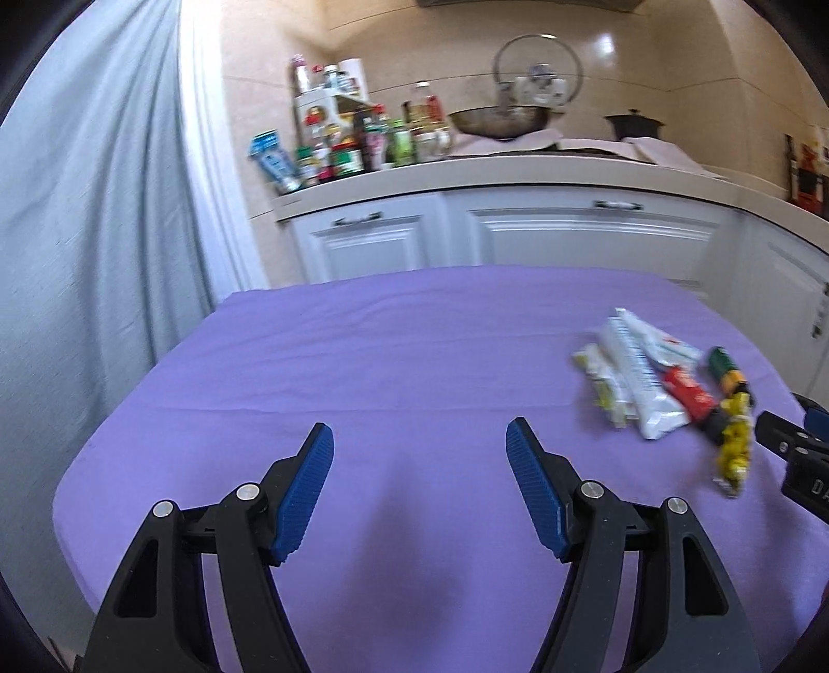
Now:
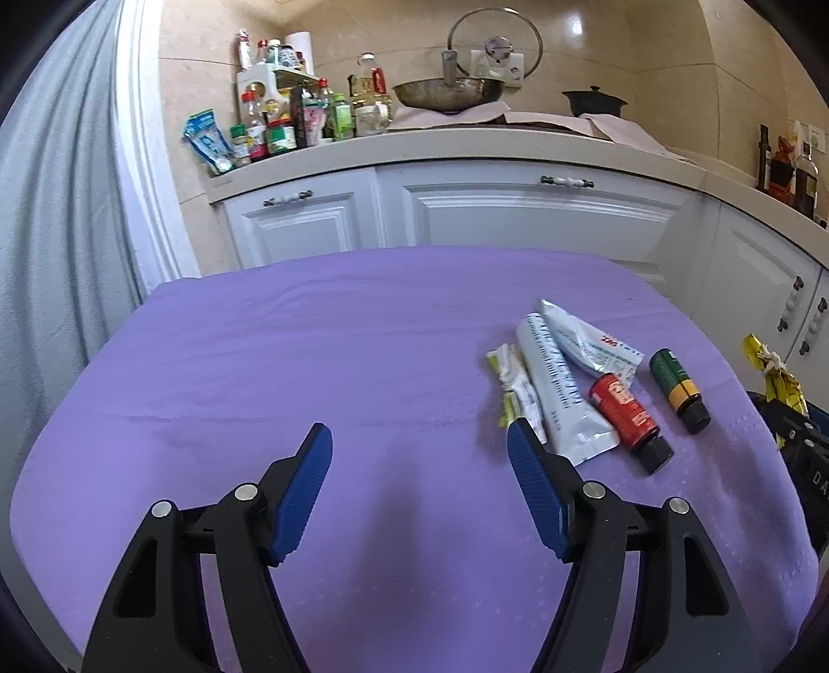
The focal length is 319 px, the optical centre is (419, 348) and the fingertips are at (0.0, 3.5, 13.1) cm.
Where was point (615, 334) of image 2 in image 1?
[674, 337]
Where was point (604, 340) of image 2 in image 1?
[668, 340]
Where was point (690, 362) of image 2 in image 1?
[737, 358]
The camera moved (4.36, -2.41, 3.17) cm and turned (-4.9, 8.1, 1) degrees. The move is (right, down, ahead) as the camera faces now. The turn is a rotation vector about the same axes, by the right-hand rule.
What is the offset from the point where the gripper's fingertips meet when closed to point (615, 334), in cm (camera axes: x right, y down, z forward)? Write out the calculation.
Match in image 1: (674, 337)
Lens distortion: large, but it has little effect on this depth
Without the rotation = (674, 337) rotated by (4.9, -8.1, -1) degrees = (608, 308)
Disparity in y = 308 − 334 = -26 px
Pixels from centre = 308 − 348 = -40 px
Depth = (focal length × move down − pixels from centre × move ahead) / disparity = (319 × (-2.41) − (-40) × 3.17) / (-26) = (-768.79 − (-126.8)) / (-26) = -641.99 / (-26) = 24.7 cm
Right of the camera ≈ 17.6 cm
Down from the camera ≈ -1.2 cm
From the fingertips = (right, down, depth) − fingertips = (17.6, -1.2, 24.7) − (0.0, 3.5, 13.1) = (17.6, -4.7, 11.6) cm
Between the fingers? no
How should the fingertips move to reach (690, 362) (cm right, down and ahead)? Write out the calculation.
Match in image 1: (737, 358)
Lens distortion: large, but it has little effect on this depth
Without the rotation = (737, 358) rotated by (4.9, -8.1, -1) degrees = (658, 327)
Disparity in y = 327 − 362 = -35 px
Pixels from centre = 327 − 348 = -21 px
Depth = (focal length × move down − pixels from centre × move ahead) / disparity = (319 × (-2.41) − (-21) × 3.17) / (-35) = (-768.79 − (-66.57)) / (-35) = -702.22 / (-35) = 20.1 cm
Right of the camera ≈ 23.6 cm
Down from the camera ≈ 1.3 cm
From the fingertips = (right, down, depth) − fingertips = (23.6, 1.3, 20.1) − (0.0, 3.5, 13.1) = (23.6, -2.2, 7.0) cm
Between the fingers? no
